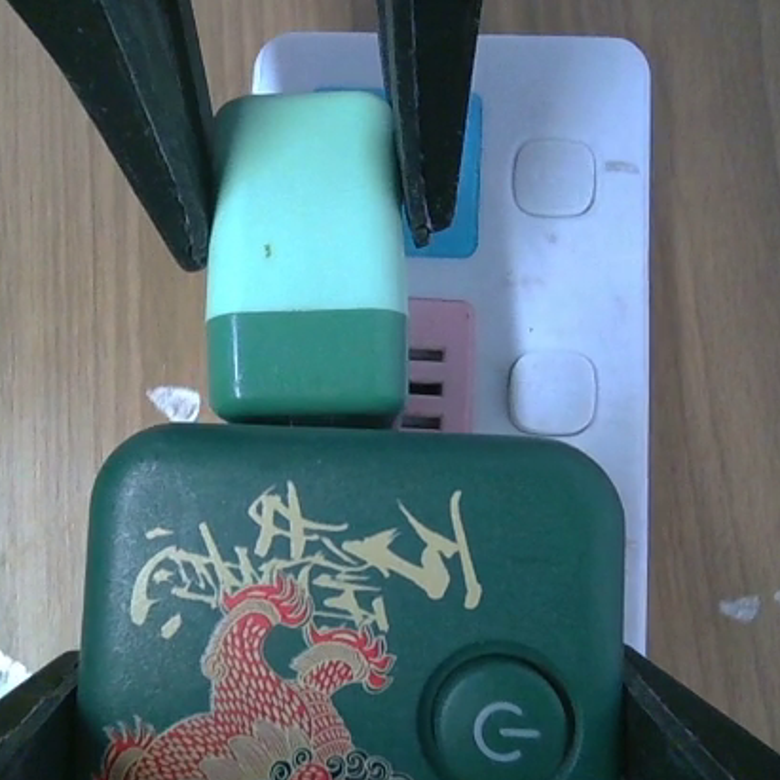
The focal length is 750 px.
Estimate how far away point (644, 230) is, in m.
0.138
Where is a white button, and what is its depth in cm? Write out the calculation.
Position in the image: (553, 167)
Edge pixels: (513, 178), (594, 178)
Apparent span = 594 − 513 = 81 px
True span ≈ 1.5 cm
Distance from the camera = focal length × true span / apparent span = 750 × 1.5 / 81 = 13.9 cm
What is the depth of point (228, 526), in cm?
7.5
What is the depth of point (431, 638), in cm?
7.3
